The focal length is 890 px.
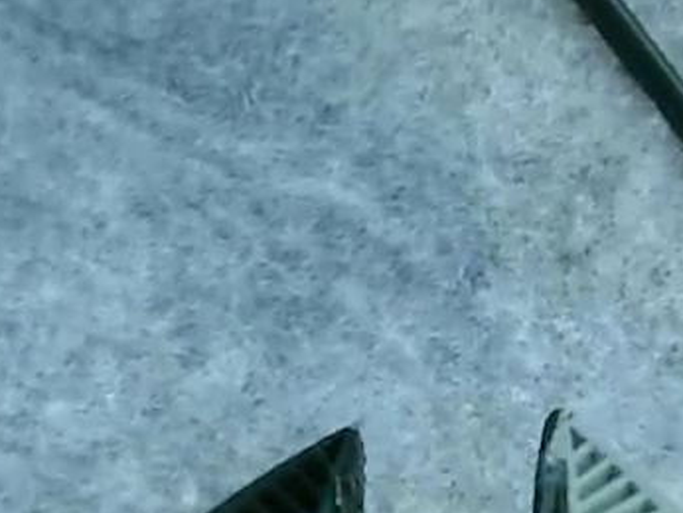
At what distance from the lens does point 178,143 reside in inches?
5.11

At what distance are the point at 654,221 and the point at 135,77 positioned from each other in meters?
0.076

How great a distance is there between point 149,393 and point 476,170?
0.191 ft

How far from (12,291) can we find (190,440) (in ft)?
0.109

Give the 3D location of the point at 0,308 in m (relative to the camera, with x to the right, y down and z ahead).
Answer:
(-0.049, 0.008, 0.134)

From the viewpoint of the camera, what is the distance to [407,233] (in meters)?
0.130

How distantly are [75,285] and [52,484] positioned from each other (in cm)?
3.1

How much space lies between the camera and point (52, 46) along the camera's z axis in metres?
0.129

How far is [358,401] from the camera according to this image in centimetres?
13.2

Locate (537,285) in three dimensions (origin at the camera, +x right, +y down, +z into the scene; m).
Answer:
(0.029, 0.004, 0.129)

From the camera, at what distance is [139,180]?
131mm

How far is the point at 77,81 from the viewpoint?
130 millimetres

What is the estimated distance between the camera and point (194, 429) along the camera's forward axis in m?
0.134

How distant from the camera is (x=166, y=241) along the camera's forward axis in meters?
0.131

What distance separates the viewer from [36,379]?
134 millimetres

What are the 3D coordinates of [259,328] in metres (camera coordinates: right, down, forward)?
(-0.012, 0.011, 0.132)

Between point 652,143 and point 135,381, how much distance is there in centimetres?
8.3
